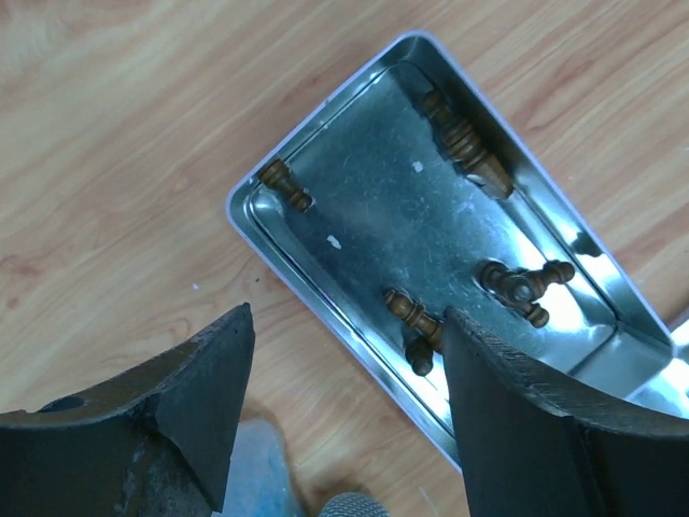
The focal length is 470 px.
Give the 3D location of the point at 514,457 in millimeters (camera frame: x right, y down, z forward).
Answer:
(31, 36, 84)

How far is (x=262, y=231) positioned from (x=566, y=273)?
159 mm

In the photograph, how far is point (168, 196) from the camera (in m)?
0.249

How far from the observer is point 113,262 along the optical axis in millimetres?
254

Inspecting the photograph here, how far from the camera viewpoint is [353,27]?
0.235 m

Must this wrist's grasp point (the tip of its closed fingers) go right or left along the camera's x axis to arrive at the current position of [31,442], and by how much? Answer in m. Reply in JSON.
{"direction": "left", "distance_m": 0.031}

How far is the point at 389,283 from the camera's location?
9.96 inches

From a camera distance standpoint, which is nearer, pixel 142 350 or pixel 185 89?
pixel 185 89

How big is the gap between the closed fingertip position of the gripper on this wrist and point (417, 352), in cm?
11.0

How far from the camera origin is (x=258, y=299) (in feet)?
0.840

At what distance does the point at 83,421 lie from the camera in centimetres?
6.0

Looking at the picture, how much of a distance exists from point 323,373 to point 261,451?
0.052 metres

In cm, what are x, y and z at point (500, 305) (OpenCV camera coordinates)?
(8.5, 2.6, 25.3)

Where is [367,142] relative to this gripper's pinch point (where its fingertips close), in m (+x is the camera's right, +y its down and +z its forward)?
(0.011, -0.079, 0.093)

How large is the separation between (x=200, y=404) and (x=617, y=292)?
0.211 m

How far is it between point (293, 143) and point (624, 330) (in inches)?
7.86

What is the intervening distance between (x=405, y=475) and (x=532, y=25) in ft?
0.836

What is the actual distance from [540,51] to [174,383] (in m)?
0.237

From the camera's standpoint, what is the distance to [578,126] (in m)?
0.240

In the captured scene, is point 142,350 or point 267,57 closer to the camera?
point 267,57

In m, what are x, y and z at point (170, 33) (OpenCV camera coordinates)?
(-0.088, -0.114, 0.237)

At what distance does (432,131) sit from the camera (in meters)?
0.241

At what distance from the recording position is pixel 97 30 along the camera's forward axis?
0.778 feet

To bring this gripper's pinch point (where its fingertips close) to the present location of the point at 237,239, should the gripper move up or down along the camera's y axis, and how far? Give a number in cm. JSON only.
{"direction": "up", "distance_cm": 2.9}
